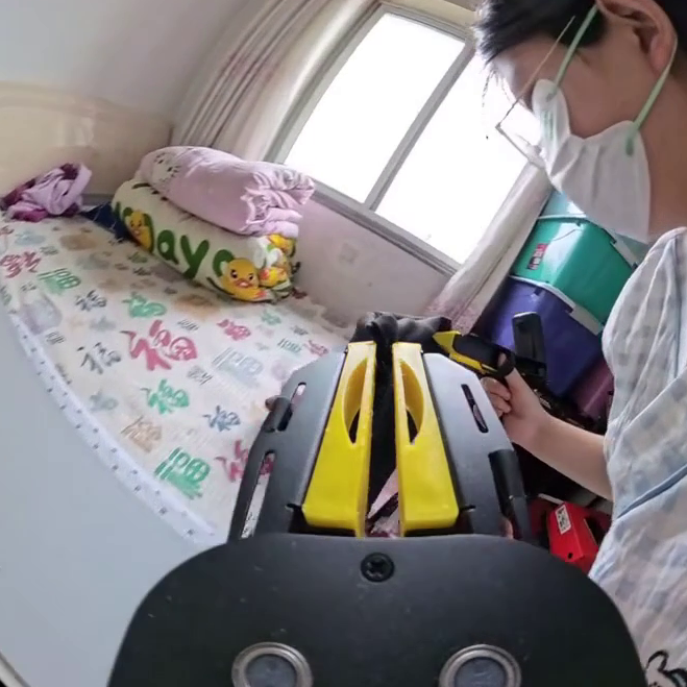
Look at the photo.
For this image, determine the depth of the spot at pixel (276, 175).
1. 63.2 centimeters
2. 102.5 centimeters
2
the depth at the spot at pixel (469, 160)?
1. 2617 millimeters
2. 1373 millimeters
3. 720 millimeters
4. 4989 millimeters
2
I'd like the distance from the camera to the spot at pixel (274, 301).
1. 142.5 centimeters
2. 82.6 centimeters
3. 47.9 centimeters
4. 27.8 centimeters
1
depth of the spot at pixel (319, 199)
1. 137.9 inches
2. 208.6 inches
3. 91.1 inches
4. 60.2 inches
4
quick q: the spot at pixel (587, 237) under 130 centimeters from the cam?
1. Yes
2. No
1
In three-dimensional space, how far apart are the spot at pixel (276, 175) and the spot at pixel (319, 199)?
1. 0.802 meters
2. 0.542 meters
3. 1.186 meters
2
